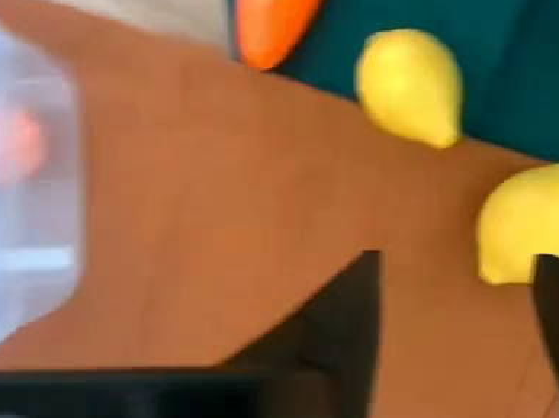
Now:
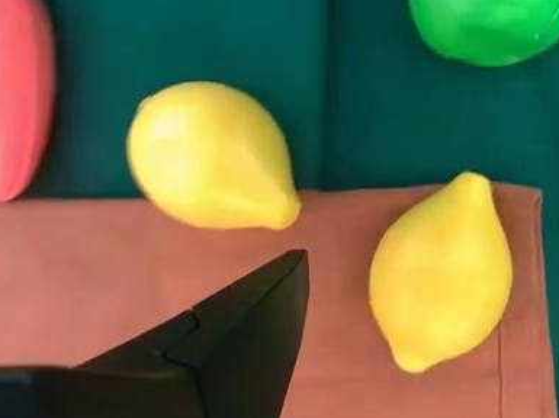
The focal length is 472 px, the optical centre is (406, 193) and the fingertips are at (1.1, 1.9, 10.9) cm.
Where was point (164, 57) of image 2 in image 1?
[396, 8]
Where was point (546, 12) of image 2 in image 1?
out of view
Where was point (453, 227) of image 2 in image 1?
[556, 193]
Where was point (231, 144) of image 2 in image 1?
[428, 80]
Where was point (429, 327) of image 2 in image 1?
[514, 253]
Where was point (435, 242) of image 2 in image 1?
[539, 199]
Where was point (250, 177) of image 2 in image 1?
[431, 106]
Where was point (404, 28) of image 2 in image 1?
out of view
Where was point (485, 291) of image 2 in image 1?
out of view
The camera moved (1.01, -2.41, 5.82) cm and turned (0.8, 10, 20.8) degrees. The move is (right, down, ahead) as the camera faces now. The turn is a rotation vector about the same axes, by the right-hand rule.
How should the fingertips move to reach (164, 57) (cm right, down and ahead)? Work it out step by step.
Match in image 1: (396, 8)
Lens distortion: small
Corrected for the turn = (396, 8) rotated by (-0.8, -10, -20.8) degrees = (248, 41)
Shift in x = 248 - 164 = 84 px
Pixels from centre = 248 - 406 = -158 px
Depth = (focal length * move right - pixels from centre * move ahead) / shift = (472 * 1.01 - (-158) * 5.82) / 84 = (476.72 - (-919.56)) / 84 = 1396.28 / 84 = 16.6 cm
Right of the camera = (x - centre x) * depth / focal length = (164 - 406) * 16.6 / 472 = -8.5 cm
Down from the camera = (y - centre y) * depth / focal length = (57 - 193) * 16.6 / 472 = -4.8 cm
From the fingertips = (right, down, depth) - fingertips = (-8.5, -4.8, 16.6) - (1.1, 1.9, 10.9) = (-9.6, -6.7, 5.7) cm
Between the fingers? no
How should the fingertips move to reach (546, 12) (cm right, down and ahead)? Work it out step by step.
Match in image 1: out of view, so can't triangulate
Depth ~ 12.5 cm
Right of the camera = (x - centre x) * depth / focal length = (546 - 406) * 12.5 / 472 = 3.7 cm
Down from the camera = (y - centre y) * depth / focal length = (12 - 193) * 12.5 / 472 = -4.8 cm
From the fingertips = (right, down, depth) - fingertips = (3.7, -4.8, 12.5) - (1.1, 1.9, 10.9) = (2.6, -6.7, 1.6) cm
Between the fingers? no
